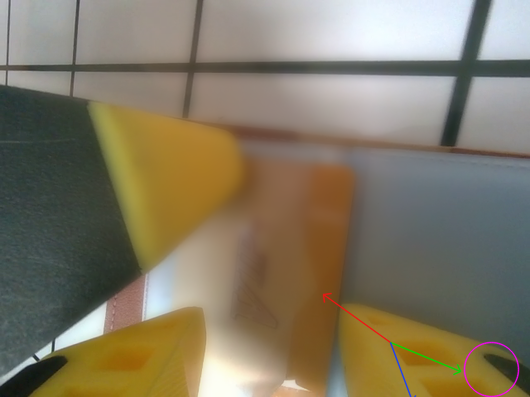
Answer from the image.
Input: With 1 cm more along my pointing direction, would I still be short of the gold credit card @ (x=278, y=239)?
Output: Yes
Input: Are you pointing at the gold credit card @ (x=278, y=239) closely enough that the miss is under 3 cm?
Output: Yes
